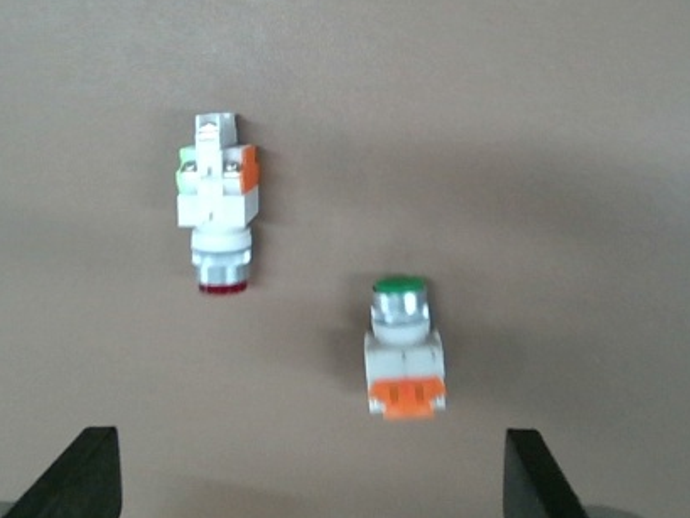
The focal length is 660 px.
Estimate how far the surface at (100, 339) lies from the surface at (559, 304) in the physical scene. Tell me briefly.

The 3D distance between the surface at (559, 304) and the surface at (100, 339) comes to 9.3 inches.

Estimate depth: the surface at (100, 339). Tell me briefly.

From the viewpoint of this photo, the surface at (100, 339) is 13.6 inches away.

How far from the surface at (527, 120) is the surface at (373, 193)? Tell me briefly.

As the crow flies, the surface at (373, 193) to the surface at (527, 120) is 3.2 inches.

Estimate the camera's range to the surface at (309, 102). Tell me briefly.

The range from the camera to the surface at (309, 102) is 12.3 inches.

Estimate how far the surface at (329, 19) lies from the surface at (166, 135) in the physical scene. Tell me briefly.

The 3D distance between the surface at (166, 135) and the surface at (329, 19) comes to 3.8 inches.

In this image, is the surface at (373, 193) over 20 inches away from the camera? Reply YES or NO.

NO

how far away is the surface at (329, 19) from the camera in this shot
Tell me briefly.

The surface at (329, 19) lies at roughly 11.9 inches from the camera.

